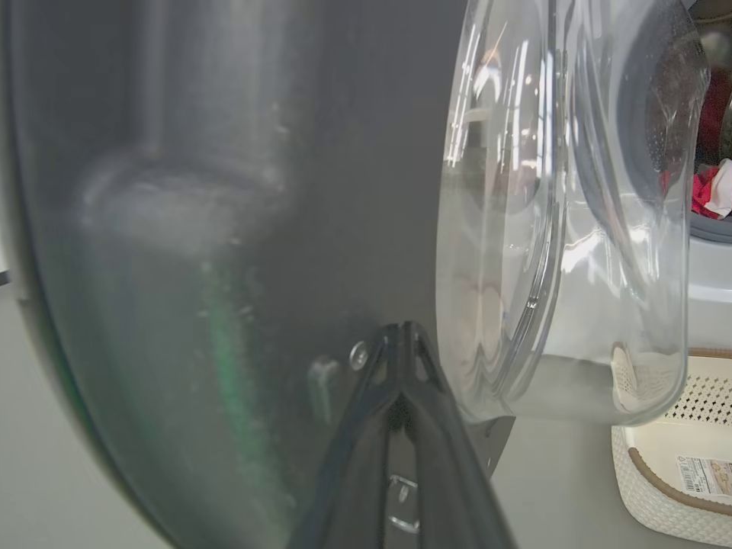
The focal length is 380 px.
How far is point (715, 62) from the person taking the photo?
19.63 inches

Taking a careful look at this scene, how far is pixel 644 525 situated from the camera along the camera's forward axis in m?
0.41

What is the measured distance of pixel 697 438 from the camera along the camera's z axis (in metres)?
0.48

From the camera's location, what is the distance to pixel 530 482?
49.3 centimetres

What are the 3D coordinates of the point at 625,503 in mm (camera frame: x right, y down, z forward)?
(316, 282, 421)

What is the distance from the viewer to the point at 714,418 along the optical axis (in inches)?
18.91

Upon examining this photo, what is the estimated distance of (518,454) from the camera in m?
0.53

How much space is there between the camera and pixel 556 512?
458mm

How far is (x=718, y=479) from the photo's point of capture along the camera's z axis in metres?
0.43

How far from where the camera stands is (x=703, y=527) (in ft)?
1.08
